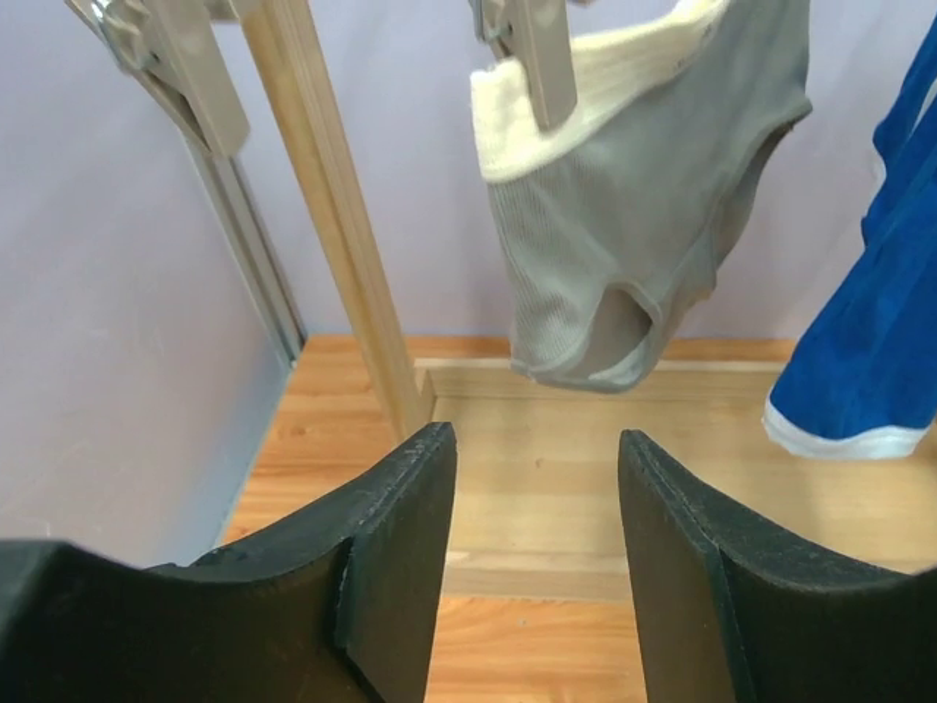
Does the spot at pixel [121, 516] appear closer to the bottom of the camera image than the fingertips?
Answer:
Yes.
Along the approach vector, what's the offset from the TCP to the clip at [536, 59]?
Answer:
Approx. 4.9 inches.
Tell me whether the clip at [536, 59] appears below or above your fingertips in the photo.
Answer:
Above.
